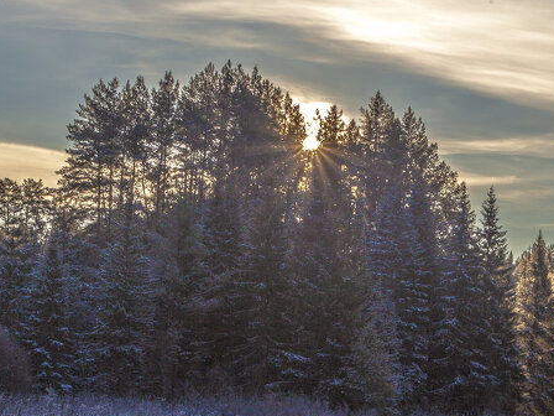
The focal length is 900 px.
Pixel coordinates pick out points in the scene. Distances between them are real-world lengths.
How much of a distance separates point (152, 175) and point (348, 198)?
35.3ft

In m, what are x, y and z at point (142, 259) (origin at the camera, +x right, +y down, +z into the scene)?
(-5.10, 1.99, 34.45)

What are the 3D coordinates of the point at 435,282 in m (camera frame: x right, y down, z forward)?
(6.83, 3.23, 38.34)

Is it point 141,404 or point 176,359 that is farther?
point 176,359

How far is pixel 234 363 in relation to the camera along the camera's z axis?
109 feet

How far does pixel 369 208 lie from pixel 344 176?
222cm

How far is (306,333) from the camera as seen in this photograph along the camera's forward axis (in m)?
32.9

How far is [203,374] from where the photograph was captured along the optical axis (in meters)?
33.5

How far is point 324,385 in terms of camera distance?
3202cm

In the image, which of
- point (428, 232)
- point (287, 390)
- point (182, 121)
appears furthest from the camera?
point (182, 121)

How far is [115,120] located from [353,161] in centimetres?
1356

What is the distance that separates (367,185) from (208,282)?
748 inches

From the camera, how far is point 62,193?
4967 cm

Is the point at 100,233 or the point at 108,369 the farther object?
the point at 100,233

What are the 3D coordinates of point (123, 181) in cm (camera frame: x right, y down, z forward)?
(-827, -137, 4899)

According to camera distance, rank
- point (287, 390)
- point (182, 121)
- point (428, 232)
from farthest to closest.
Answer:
point (182, 121)
point (428, 232)
point (287, 390)

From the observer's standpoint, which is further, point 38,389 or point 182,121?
point 182,121

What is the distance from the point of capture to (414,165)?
5074 cm

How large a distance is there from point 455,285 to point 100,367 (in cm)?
1492

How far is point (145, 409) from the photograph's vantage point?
83.0 ft

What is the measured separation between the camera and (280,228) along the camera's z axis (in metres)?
34.5

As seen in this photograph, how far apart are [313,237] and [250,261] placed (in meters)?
2.56

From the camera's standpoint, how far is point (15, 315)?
3731 cm
